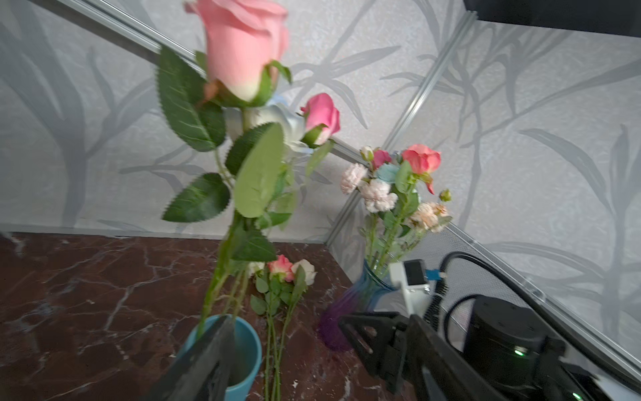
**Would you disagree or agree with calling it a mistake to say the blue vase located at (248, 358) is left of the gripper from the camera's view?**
Disagree

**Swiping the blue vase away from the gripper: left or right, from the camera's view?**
Left

